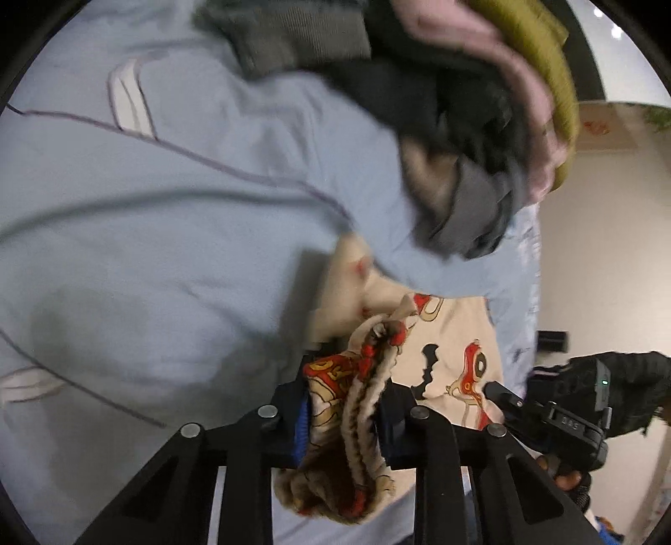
Prompt: Who is nearer to the camera, the point at (287, 183) or the pale blue bedsheet seen at (146, 234)?
Response: the pale blue bedsheet seen at (146, 234)

Prompt: Between the point at (181, 327) and the point at (461, 113), which is nearer the lens?
Response: the point at (181, 327)

Prompt: From where the camera is, is the point at (295, 360) the more distant one compared to the point at (207, 357)? (Y/N)
Response: Y

Prompt: Calculate the distance from the point at (287, 183) to the point at (461, 113). No need to be exact.
Response: roughly 20 cm

Prompt: How far would I have to move to get from the pale blue bedsheet seen at (146, 234) to the point at (207, 357) in a straight line? No need to be exact.
Response: roughly 8 cm

Prompt: Estimate how far from the lens the point at (266, 349) is. No need to be exact.
Response: roughly 16 cm

Prompt: Tell me the distance between the camera and the point at (178, 413). No need to be exact.
Response: roughly 12 cm

